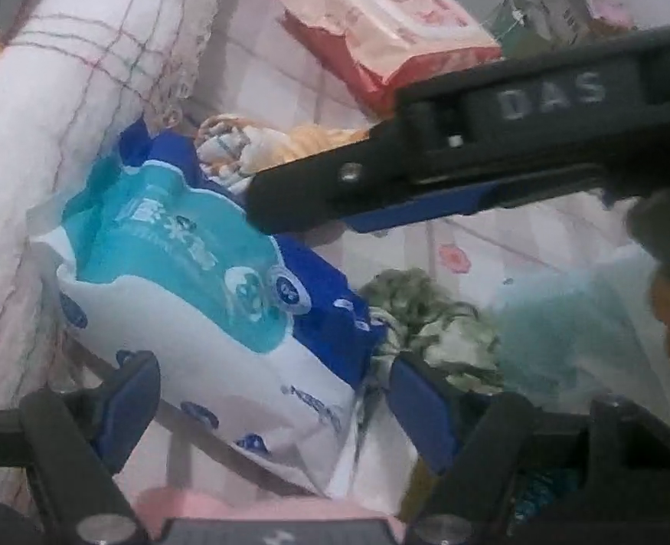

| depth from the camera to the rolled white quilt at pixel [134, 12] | 21.9 cm |
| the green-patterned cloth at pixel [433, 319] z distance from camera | 25.2 cm |
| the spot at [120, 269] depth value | 16.0 cm |
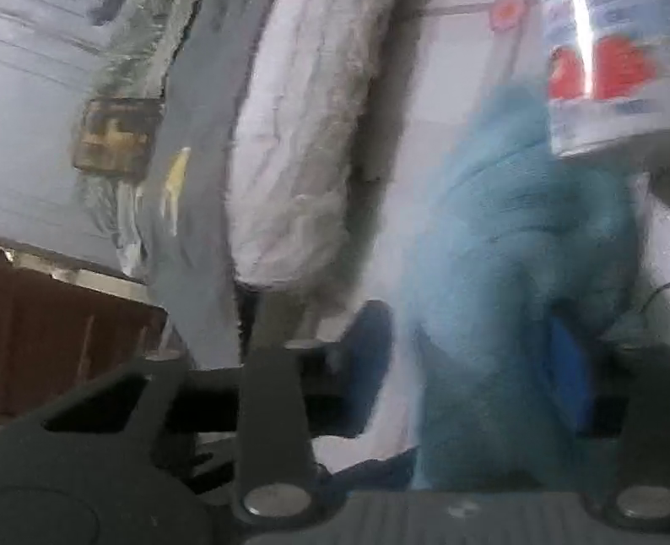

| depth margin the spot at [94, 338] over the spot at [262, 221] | 235.0 cm |
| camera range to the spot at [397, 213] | 27.5 cm |
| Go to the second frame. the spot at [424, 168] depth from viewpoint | 26.7 cm |
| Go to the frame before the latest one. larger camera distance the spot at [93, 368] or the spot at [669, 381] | the spot at [669, 381] |
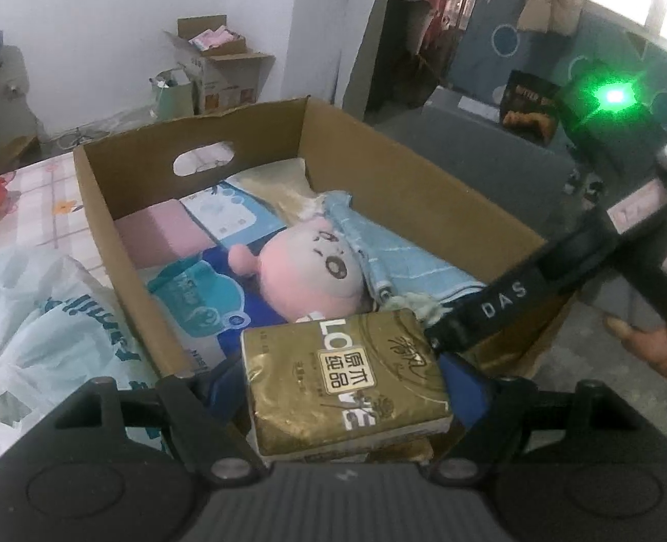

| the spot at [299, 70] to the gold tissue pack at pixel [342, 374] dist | 164.1 cm |
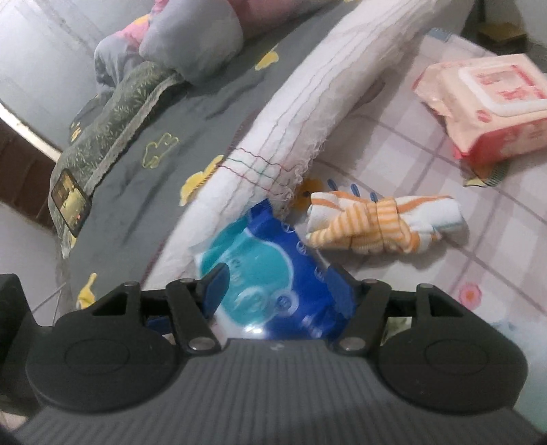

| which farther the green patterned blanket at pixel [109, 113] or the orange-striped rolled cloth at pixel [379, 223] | the green patterned blanket |
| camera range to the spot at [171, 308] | 7.1 cm |
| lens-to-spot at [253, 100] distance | 33.2 cm |
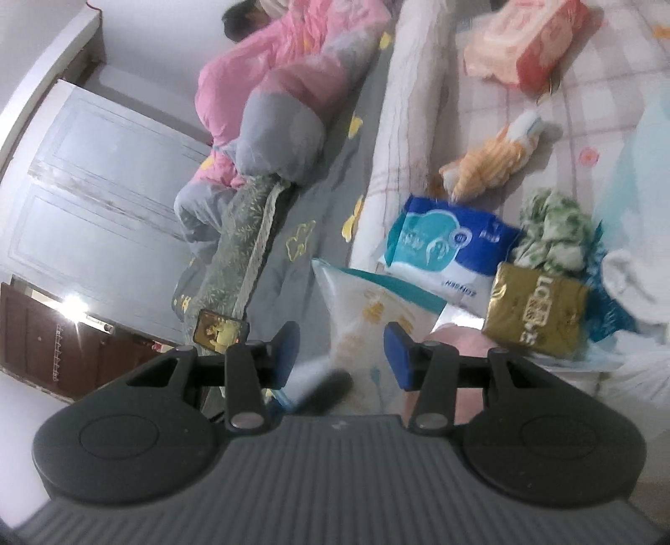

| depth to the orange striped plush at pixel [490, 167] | 28.1 cm |
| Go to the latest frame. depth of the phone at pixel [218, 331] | 59.2 cm |
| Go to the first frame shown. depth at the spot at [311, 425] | 17.9 cm |
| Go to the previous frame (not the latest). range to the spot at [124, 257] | 29.2 cm |
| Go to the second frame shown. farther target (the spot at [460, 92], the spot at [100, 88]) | the spot at [100, 88] |
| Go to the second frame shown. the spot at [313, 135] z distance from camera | 28.2 cm |
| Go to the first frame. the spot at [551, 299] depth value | 29.0 cm |
